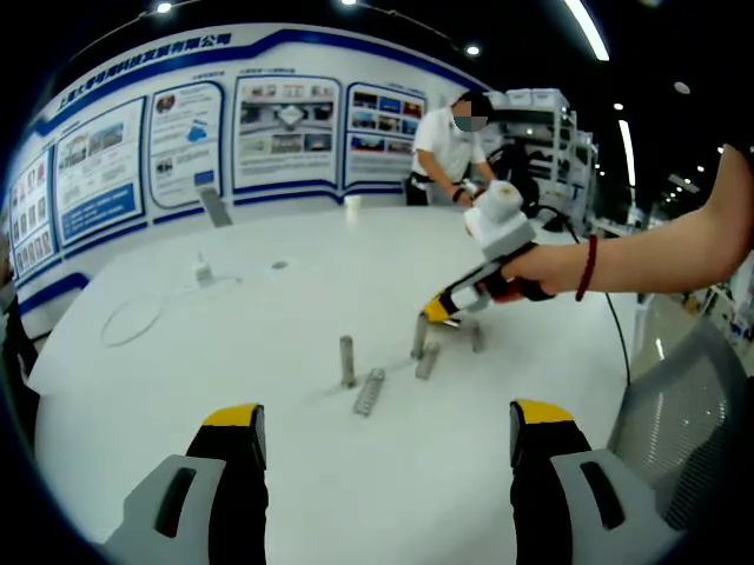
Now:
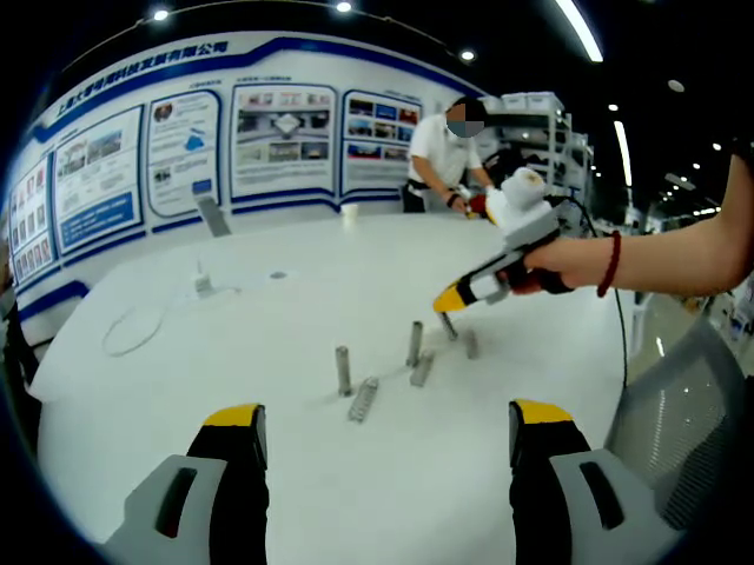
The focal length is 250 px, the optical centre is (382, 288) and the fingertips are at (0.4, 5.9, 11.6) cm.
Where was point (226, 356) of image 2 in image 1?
[226, 347]
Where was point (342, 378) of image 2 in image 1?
[345, 369]
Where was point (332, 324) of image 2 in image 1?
[334, 316]
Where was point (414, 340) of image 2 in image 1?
[419, 332]
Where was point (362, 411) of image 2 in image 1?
[368, 404]
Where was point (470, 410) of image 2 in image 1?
[473, 405]
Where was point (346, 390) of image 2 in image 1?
[350, 381]
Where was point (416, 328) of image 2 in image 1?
[421, 319]
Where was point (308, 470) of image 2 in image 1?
[310, 466]
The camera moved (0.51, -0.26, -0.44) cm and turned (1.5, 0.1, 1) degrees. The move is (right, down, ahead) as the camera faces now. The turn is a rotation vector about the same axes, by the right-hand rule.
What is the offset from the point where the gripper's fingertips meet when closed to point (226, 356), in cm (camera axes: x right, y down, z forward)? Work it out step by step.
In image 1: (226, 347)
Lens distortion: too large to triangulate
Depth ≈ 27.3 cm
Right of the camera ≈ -20.4 cm
Down from the camera ≈ 8.8 cm
From the fingertips = (right, down, depth) - fingertips = (-20.4, 8.8, 27.3) - (0.4, 5.9, 11.6) = (-20.8, 2.9, 15.7) cm
Between the fingers? no
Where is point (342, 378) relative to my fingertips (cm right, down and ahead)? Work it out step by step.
In image 1: (345, 369)
Lens distortion: small
With the camera's turn undone = (345, 369) rotated by (-1.5, -0.1, -1) degrees = (346, 377)
Disparity in x = 346 - 342 = 4 px, too small to triangulate
Depth ≈ 22.8 cm
Right of the camera ≈ -3.9 cm
Down from the camera ≈ 8.7 cm
From the fingertips = (right, down, depth) - fingertips = (-3.9, 8.7, 22.8) - (0.4, 5.9, 11.6) = (-4.3, 2.8, 11.2) cm
Between the fingers? no
